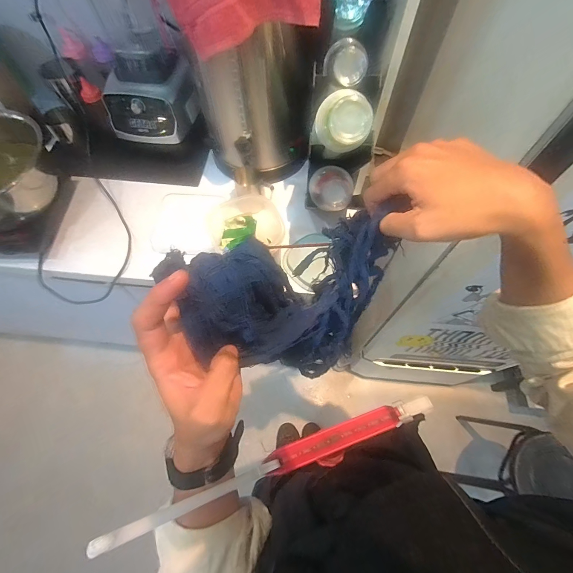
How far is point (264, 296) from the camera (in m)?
0.267
